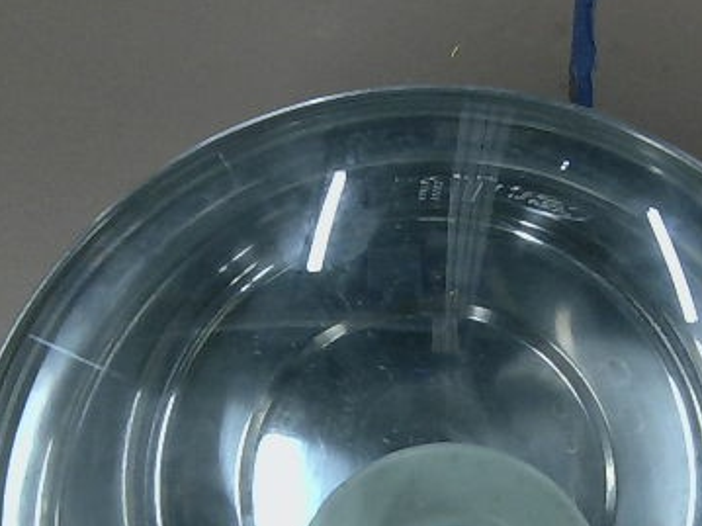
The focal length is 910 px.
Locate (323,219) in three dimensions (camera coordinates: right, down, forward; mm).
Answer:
(-7, -12, 251)

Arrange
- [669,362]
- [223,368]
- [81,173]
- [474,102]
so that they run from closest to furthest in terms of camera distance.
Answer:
[474,102]
[669,362]
[223,368]
[81,173]

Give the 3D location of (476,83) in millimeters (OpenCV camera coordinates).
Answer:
(48, -69, 351)

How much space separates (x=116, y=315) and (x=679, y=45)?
236 millimetres

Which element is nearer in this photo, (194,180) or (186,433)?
(194,180)

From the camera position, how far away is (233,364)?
0.278 metres

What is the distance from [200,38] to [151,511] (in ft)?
0.601

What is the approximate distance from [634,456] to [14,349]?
180mm

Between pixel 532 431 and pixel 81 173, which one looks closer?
pixel 532 431

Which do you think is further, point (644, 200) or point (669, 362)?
point (669, 362)

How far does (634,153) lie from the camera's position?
0.217 m

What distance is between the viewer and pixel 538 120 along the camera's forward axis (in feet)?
0.718

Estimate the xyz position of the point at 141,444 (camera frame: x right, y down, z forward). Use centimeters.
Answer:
(-5.9, 5.2, 26.2)

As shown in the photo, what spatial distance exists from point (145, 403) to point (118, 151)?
0.439 feet

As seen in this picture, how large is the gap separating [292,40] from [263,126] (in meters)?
0.145

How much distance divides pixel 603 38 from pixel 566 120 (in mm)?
149

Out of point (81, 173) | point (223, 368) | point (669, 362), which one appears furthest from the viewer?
point (81, 173)

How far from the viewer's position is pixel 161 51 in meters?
0.361

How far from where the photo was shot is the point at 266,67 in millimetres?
358

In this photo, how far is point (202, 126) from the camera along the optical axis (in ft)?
1.177

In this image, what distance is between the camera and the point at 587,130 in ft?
0.711

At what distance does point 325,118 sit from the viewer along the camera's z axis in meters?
0.223

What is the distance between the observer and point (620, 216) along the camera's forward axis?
0.233 metres
